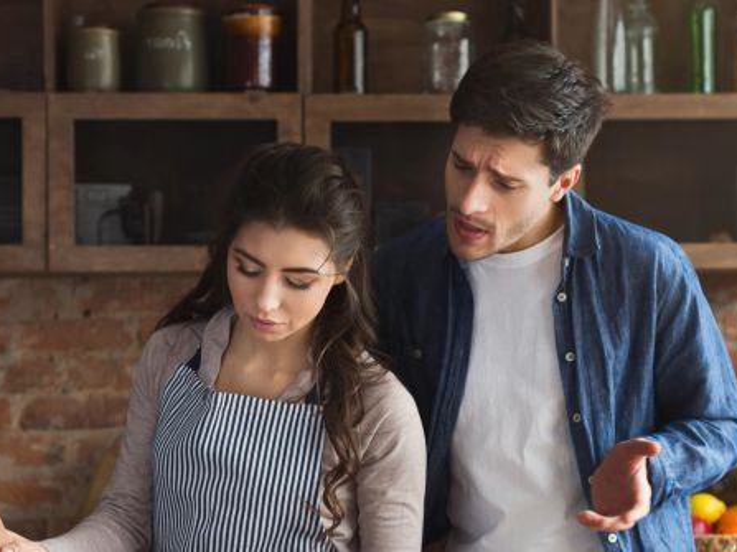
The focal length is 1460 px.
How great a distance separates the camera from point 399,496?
1730 millimetres

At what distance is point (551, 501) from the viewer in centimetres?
191

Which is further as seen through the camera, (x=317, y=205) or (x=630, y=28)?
(x=630, y=28)

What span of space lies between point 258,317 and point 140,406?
27cm

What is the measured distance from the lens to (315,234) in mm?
1712

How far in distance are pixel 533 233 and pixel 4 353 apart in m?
1.54

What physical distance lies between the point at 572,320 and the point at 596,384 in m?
0.09

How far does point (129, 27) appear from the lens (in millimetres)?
3103

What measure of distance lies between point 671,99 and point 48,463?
153 cm

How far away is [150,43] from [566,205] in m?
1.20

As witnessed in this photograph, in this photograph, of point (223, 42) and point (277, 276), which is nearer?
point (277, 276)

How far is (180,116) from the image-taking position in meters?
2.88

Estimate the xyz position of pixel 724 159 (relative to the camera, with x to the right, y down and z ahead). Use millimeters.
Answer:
(724, -238, 2998)

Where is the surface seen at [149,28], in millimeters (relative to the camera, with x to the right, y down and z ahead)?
(-440, -496, 2920)

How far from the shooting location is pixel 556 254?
2002mm

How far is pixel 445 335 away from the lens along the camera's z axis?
6.43 ft

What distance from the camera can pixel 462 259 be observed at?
1.96m

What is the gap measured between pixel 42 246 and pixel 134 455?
1107mm

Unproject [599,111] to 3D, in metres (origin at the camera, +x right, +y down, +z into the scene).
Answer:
(0.30, -0.22, 1.93)

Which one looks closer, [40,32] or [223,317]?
[223,317]

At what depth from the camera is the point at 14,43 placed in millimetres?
3102
